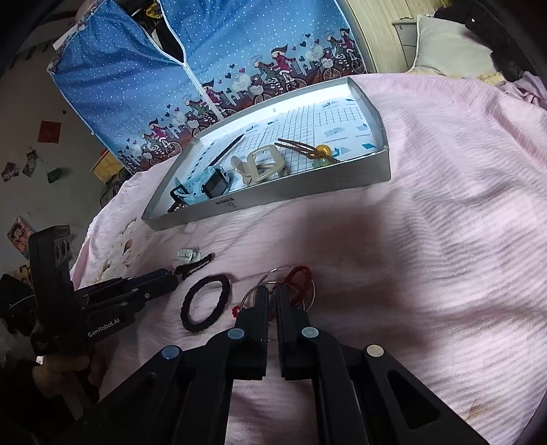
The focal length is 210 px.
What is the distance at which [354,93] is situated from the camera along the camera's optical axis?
257 mm

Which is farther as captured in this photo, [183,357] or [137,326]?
[137,326]

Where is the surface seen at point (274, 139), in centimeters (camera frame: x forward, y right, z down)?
(28.5, 0.7, -14.5)

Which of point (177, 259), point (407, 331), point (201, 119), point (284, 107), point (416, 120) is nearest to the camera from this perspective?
point (407, 331)

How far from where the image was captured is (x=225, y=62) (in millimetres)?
669

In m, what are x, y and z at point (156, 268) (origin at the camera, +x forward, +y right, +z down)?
(0.242, -0.147, 0.039)

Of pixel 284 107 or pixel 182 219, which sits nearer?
pixel 182 219

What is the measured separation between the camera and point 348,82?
26.4 centimetres

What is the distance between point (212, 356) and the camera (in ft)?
0.200

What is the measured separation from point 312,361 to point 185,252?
204mm

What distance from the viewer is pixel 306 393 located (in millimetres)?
86

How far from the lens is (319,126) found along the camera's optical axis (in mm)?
252

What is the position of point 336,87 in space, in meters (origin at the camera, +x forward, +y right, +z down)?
(0.279, 0.113, -0.258)

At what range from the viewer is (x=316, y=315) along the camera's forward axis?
12.0cm

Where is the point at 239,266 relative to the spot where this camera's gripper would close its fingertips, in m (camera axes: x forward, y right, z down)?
(0.045, -0.027, -0.013)

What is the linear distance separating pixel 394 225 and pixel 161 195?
0.357 meters

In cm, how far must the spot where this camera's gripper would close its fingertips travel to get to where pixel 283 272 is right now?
2.7

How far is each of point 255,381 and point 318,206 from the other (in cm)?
14.2

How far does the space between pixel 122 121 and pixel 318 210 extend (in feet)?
4.185

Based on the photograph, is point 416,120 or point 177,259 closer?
point 416,120

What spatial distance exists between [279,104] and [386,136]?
26.4 cm

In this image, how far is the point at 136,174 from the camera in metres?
0.569

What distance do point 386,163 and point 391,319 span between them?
0.119 meters

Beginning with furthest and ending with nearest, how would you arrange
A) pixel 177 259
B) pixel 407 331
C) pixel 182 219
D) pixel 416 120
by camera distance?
pixel 182 219 → pixel 177 259 → pixel 416 120 → pixel 407 331

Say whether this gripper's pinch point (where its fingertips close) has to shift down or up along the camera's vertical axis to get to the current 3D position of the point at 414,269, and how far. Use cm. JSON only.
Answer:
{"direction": "up", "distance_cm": 1.8}

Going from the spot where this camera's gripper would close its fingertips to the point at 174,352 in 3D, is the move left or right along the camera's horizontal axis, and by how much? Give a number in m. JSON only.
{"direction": "left", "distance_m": 0.035}

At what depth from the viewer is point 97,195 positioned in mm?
1789
